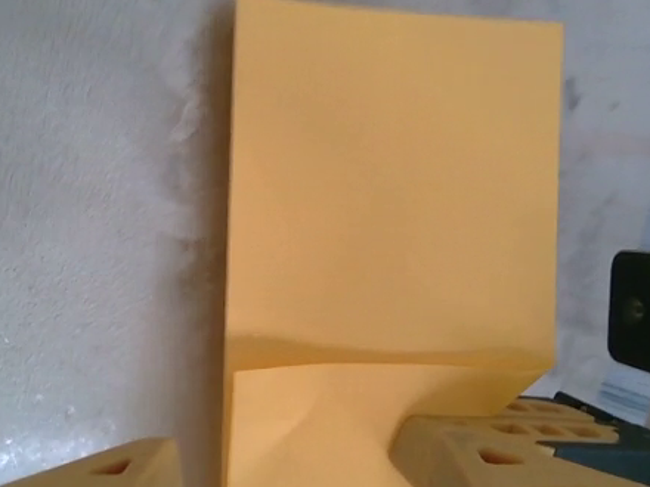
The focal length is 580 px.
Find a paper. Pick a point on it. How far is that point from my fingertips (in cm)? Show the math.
Where the fingertips would meet: at (298, 457), depth ≈ 9.4 cm
Paper: at (396, 133), depth ≈ 16.3 cm
Ahead = object depth − fingertip depth = 16.3 − 9.4 = 6.9 cm
Right of the fingertips ≈ 2.8 cm
Down from the fingertips ≈ -6.6 cm
Distance = √(ahead² + right² + down²) = √(6.9² + 2.8² + (-6.6)²) = 10.0 cm
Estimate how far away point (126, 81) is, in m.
0.14
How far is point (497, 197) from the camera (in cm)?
17.0
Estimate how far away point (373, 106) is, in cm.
16.2
